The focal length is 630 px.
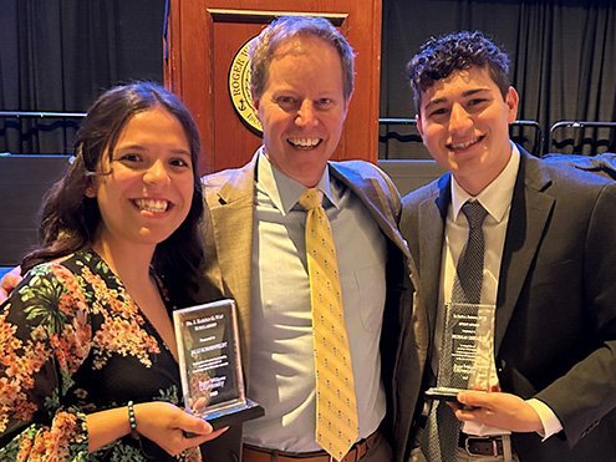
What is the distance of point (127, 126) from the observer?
1025mm

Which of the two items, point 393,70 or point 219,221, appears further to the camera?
point 393,70

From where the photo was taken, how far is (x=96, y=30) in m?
7.03

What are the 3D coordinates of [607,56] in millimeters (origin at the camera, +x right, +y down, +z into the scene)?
(4076, -2368, 8487)

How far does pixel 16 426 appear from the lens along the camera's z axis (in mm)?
866

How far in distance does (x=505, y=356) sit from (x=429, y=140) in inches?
17.9

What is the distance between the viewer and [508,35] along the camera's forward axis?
8.22 metres

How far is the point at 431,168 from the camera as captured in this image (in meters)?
5.97

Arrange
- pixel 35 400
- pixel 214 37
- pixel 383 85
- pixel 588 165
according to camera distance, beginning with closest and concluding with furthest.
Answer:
1. pixel 35 400
2. pixel 214 37
3. pixel 588 165
4. pixel 383 85

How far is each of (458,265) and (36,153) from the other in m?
6.77

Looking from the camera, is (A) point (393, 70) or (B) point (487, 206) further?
(A) point (393, 70)

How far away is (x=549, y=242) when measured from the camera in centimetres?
119

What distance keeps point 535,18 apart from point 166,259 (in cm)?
825

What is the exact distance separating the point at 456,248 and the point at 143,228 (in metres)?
0.65

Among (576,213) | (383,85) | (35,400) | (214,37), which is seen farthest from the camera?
(383,85)

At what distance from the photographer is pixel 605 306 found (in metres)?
1.16

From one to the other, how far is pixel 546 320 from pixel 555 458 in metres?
0.28

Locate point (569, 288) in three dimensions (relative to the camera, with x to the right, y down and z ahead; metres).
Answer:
(0.49, 0.11, 1.18)

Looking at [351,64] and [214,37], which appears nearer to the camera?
[351,64]

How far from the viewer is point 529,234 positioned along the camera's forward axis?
121 centimetres

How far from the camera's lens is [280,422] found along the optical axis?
4.15ft

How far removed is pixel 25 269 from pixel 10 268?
517 centimetres

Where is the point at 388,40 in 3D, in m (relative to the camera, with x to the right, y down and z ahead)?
(1.01, -2.38, 7.81)
